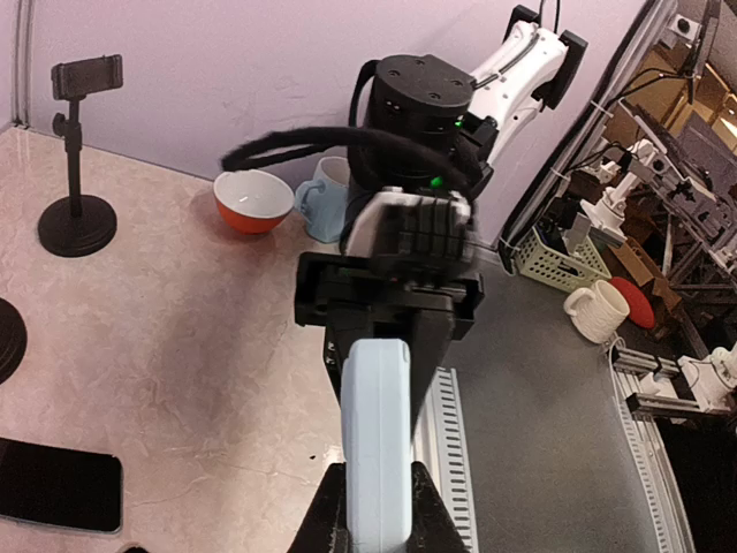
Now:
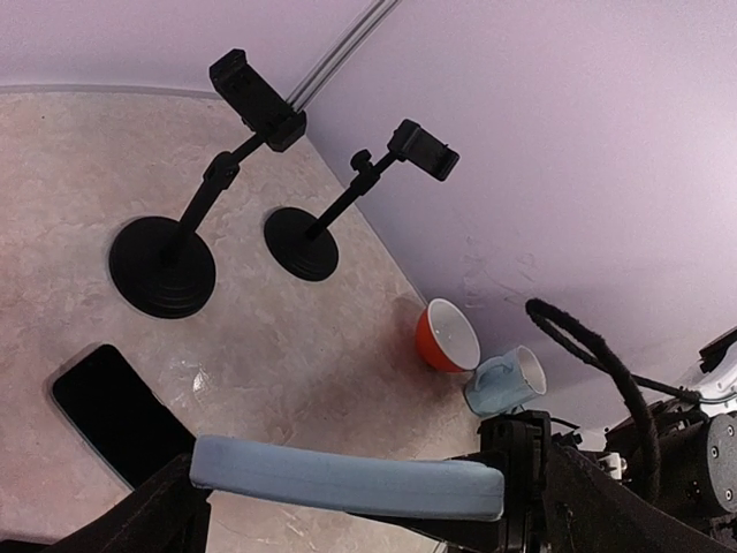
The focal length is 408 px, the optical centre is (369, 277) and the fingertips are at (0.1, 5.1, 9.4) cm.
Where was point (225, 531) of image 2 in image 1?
[157, 505]
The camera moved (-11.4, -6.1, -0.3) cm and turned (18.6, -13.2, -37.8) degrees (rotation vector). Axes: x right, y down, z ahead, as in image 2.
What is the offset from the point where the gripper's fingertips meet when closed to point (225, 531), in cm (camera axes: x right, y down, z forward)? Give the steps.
In image 1: (157, 505)
Lens distortion: too large to triangulate
Depth: about 26.8 cm
Right of the camera: about -11.6 cm
Down from the camera: about 20.4 cm
From the fingertips = (right, down, depth) - fingertips = (-11.6, 20.4, 26.8) - (0.1, 5.1, 9.4) = (-11.7, 15.3, 17.4) cm
Between the fingers? no
